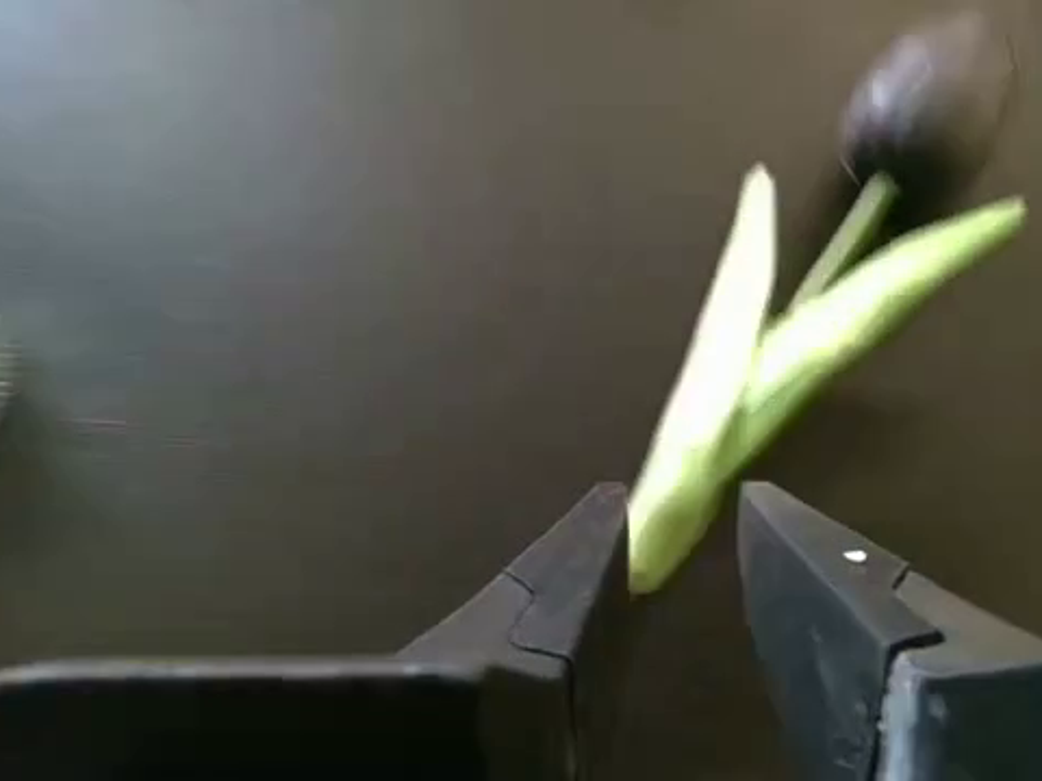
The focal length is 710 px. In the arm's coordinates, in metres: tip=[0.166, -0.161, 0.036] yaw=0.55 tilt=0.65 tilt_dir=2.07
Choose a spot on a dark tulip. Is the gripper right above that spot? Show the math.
Dark tulip: at (923, 111)
Where the gripper would land: (666, 534)
Error right in the image ≈ 0.061 m
Error up in the image ≈ 0.098 m
Image right, in the arm's axes = (cos(yaw), sin(yaw)) = (cos(0.55), sin(0.55)) = (0.853, 0.523)
Image up, in the arm's axes = (-sin(yaw), cos(yaw)) = (-0.523, 0.853)
Move = error right × image right + error up × image up = 0.061 × (0.853, 0.523) + 0.098 × (-0.523, 0.853) = (0.001, 0.115) m
Goal = tip + move = (0.166, -0.161) + (0.001, 0.115) = (0.167, -0.046) m
Length of the move = √(0.001² + 0.115²) = 0.115 m
Lined up (within 0.02 m)? 0.115 ≥ 0.02, so no
